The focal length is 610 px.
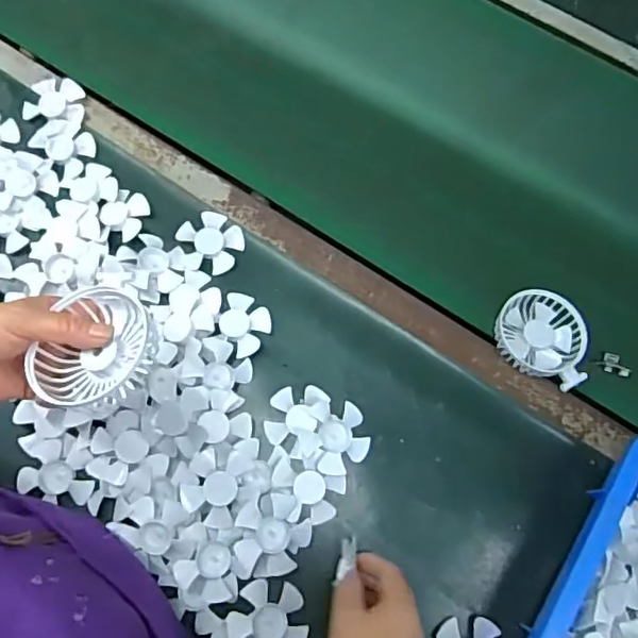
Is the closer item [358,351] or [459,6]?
[358,351]

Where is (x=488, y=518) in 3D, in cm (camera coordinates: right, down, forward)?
(17.0, 19.9, 60.6)

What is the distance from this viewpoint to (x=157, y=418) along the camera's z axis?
603 millimetres

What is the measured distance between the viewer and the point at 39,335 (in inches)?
16.19

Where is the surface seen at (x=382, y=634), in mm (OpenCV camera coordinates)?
(49, 245, 469)

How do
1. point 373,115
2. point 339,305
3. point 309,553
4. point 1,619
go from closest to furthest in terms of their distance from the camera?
1. point 1,619
2. point 309,553
3. point 339,305
4. point 373,115

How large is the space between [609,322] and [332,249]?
324mm

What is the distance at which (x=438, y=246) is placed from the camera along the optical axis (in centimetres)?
71.4

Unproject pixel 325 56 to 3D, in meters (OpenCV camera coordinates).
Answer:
(0.009, -0.344, 0.794)

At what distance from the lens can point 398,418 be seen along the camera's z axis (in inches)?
24.98

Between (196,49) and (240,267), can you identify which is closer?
(240,267)

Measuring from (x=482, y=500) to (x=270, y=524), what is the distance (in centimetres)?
21.4

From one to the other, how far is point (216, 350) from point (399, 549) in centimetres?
27.4

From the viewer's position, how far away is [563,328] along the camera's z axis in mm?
654

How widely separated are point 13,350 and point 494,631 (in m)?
0.492

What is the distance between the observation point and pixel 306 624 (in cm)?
56.9

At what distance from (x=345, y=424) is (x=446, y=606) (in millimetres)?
198

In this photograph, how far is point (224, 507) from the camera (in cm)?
58.9

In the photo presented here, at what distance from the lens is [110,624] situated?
0.354 m

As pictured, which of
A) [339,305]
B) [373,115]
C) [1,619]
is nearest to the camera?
[1,619]

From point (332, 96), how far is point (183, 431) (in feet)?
1.489

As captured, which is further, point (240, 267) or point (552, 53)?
point (552, 53)

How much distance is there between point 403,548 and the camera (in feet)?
1.980
